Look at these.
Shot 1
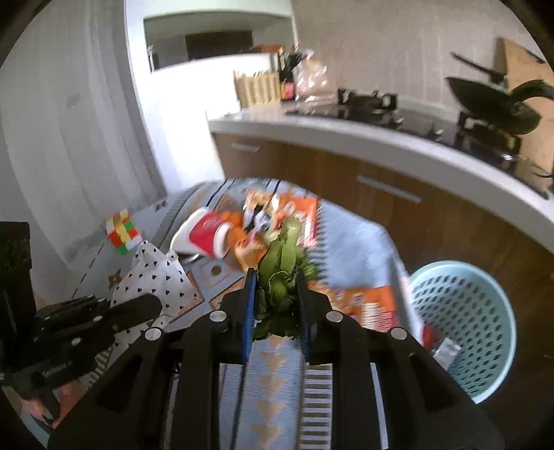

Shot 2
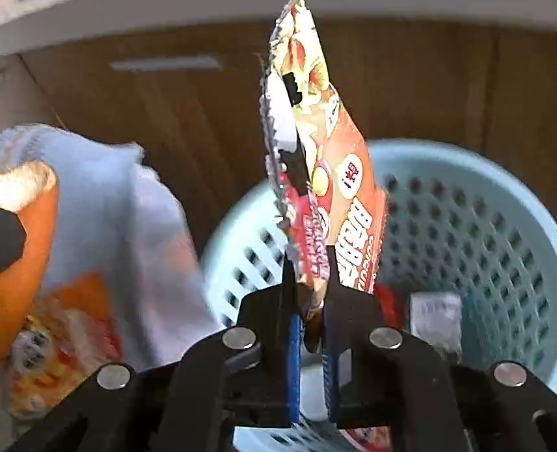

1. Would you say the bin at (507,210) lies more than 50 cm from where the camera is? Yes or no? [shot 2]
No.
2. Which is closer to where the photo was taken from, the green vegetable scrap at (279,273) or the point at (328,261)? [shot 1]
The green vegetable scrap at (279,273).
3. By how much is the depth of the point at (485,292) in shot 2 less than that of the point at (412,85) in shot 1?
23.7 cm.
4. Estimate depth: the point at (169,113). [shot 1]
Approximately 61.5 cm.
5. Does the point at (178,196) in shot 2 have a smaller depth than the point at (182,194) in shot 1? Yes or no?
No.
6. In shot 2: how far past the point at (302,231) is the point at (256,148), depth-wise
Approximately 33.2 cm.
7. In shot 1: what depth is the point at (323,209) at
Approximately 34.7 cm.
